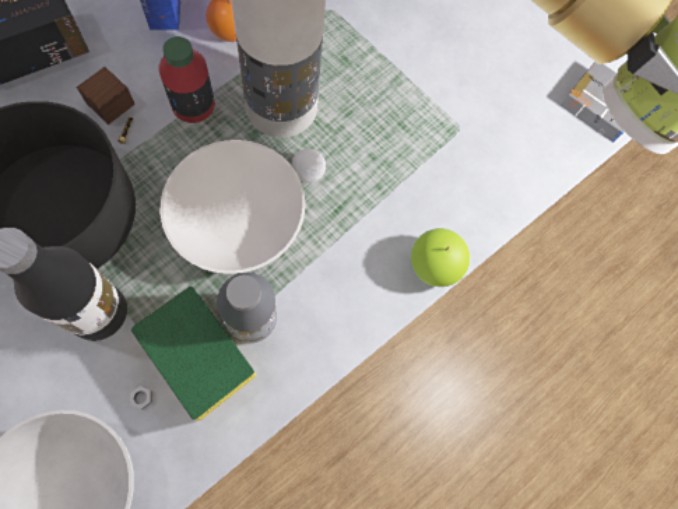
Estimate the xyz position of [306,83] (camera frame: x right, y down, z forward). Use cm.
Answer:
(-3.4, -18.1, 64.8)

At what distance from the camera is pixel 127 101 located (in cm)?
72.8

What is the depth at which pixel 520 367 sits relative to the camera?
146.3 centimetres

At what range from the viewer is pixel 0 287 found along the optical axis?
2.214 feet

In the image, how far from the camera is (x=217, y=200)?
0.713 meters

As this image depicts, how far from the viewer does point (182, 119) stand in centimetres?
73.8

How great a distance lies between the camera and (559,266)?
1.539 m

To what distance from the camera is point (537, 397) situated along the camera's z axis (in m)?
1.446

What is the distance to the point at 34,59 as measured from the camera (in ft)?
2.386

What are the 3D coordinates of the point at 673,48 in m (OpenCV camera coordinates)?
(0.238, -0.146, 0.426)

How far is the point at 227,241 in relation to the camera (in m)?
0.700

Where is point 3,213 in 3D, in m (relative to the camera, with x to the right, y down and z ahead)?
(-0.366, -0.046, 0.691)
